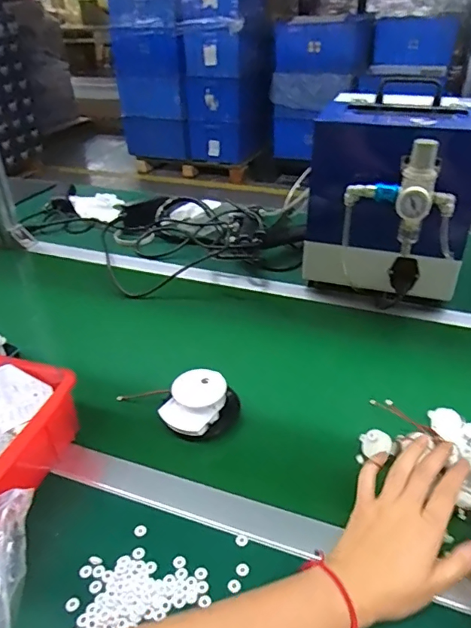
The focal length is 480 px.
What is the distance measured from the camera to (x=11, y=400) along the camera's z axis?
537 millimetres

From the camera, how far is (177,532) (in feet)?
1.550

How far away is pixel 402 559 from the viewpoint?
0.400 metres

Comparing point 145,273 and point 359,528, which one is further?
point 145,273

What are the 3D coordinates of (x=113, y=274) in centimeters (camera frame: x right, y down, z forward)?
(-22.8, -7.4, 90.0)

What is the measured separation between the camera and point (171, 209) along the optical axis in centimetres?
106.5

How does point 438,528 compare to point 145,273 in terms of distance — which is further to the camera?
point 145,273

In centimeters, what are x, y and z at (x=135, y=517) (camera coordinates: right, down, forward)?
(-10.2, 20.6, 48.5)

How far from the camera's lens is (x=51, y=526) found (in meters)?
0.480

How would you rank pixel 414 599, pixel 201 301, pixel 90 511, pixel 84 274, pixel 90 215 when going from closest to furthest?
pixel 414 599 < pixel 90 511 < pixel 201 301 < pixel 84 274 < pixel 90 215

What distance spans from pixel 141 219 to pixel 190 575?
756mm

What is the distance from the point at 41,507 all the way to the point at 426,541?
378 millimetres

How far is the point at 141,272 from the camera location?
35.92 inches

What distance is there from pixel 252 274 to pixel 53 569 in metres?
0.563

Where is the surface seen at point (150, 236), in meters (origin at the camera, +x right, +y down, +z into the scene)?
(-0.178, -0.162, 0.997)

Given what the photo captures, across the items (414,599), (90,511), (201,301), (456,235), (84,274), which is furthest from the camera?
(84,274)

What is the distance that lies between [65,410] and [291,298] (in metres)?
0.447

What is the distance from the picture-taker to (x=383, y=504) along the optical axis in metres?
0.433

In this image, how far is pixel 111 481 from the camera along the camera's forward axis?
52.2cm

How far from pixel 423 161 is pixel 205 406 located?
42.7 cm

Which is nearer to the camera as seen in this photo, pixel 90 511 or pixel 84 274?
pixel 90 511

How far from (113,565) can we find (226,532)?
10.9cm

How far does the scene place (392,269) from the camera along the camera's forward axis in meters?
0.761
